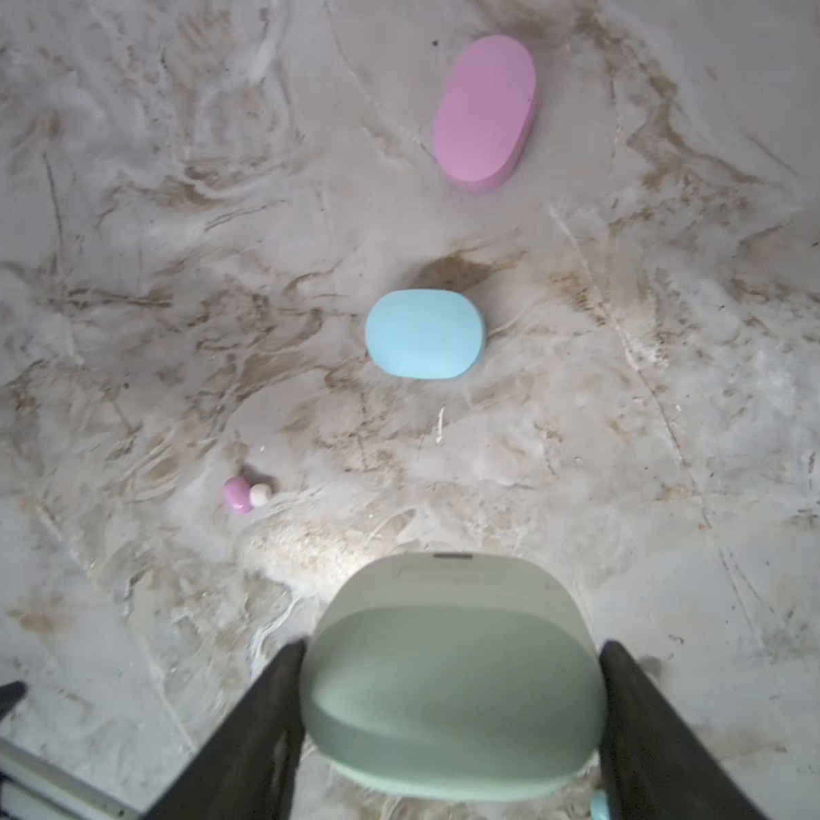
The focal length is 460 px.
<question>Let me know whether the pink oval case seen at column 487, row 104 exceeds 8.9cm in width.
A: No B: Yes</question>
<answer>A</answer>
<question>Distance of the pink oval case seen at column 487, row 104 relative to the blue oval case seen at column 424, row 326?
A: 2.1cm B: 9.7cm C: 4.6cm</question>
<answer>B</answer>
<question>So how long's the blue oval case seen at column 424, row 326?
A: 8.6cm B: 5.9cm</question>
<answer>B</answer>
